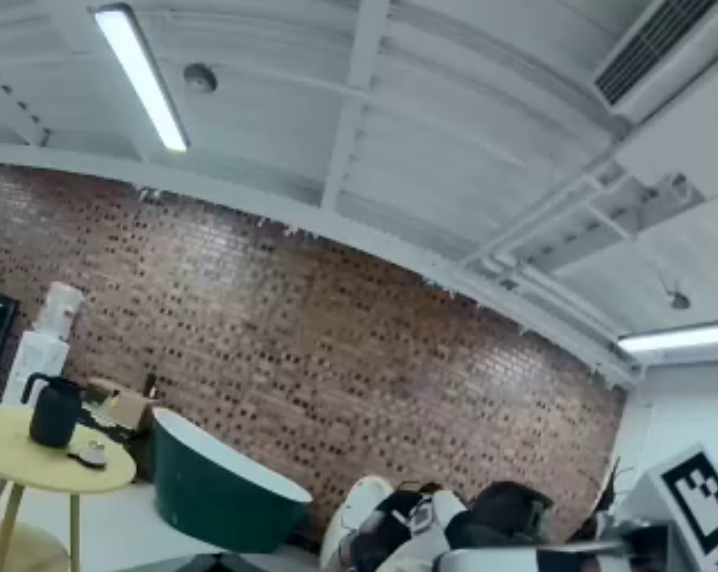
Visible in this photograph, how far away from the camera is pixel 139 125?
8.549ft

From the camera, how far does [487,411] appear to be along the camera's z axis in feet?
9.71

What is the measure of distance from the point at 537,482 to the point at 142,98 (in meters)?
4.29

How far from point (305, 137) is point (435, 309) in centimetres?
170.7

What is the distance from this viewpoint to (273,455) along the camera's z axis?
7.860 feet

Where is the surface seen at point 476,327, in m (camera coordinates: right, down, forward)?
(1.024, 0.330, 3.146)

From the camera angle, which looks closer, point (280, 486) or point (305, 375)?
point (280, 486)

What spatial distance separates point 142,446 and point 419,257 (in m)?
2.82

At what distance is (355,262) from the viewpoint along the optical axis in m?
3.03

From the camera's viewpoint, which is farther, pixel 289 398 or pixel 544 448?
pixel 544 448

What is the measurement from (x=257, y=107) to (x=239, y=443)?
2562 mm

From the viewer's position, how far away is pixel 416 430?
2744 millimetres

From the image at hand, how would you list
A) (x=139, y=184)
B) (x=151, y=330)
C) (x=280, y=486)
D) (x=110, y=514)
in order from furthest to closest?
(x=139, y=184)
(x=151, y=330)
(x=280, y=486)
(x=110, y=514)

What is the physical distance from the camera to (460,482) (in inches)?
107.18

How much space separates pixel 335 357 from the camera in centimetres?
274.4

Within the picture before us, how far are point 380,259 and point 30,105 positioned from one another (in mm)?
3739

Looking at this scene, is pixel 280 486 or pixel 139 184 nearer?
pixel 280 486

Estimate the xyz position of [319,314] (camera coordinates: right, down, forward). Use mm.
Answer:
(-311, 221, 2817)

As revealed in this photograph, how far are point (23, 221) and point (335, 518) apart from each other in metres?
4.09

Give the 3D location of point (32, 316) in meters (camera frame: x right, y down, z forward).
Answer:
(-2.897, 0.067, 2.229)

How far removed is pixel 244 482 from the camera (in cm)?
174.4

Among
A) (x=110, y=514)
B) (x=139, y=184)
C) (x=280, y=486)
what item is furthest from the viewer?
(x=139, y=184)

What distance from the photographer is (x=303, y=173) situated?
3.13 metres
